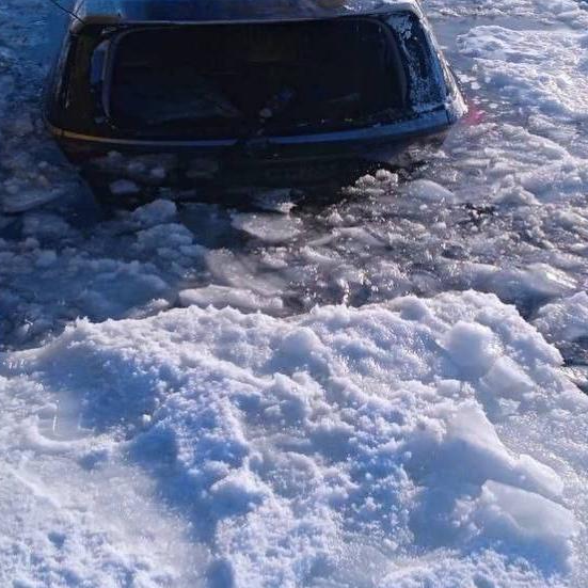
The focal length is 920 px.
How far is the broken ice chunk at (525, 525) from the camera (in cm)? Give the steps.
Opposite edges: (476, 501), (575, 537)
True span ≈ 31.9 cm
Span in pixels = √((575 - 476)² + (537 - 501)²) = 105 px
Distance from the camera = focal length · true span / span in pixels = 920 · 31.9 / 105 = 279.5 cm
